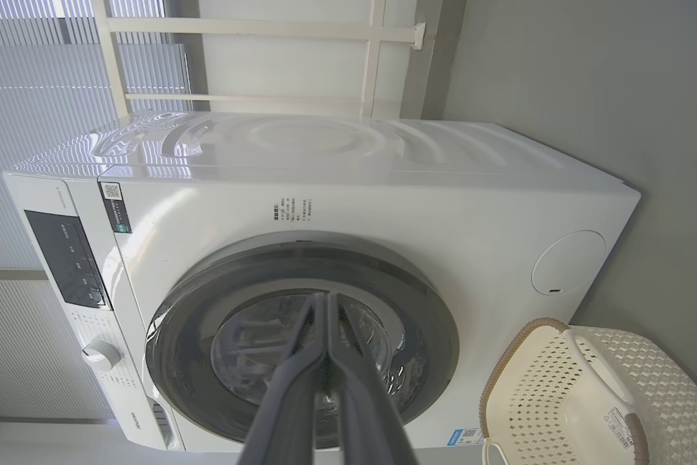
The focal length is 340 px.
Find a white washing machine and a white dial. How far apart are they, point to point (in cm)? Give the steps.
White washing machine: at (204, 215), depth ~ 36.4 cm
White dial: at (99, 353), depth ~ 45.8 cm
Offset in the image plane ~ 25.2 cm
Depth offset = 45.8 - 36.4 = 9.4 cm
Total distance = sqrt(offset in the image plane**2 + depth offset**2) = sqrt(25.2**2 + 9.4**2) = 26.9 cm
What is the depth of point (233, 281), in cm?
36.7
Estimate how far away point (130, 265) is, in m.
0.404
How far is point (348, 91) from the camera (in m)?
1.026
